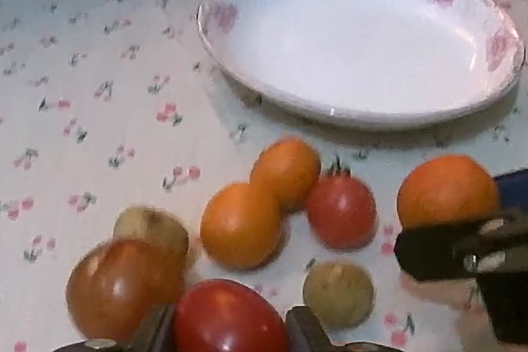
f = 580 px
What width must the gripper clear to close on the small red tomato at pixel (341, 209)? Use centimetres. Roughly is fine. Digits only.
3
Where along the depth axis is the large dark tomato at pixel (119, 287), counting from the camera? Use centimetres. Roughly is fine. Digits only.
18
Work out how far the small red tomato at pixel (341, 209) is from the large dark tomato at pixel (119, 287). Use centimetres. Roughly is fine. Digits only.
9
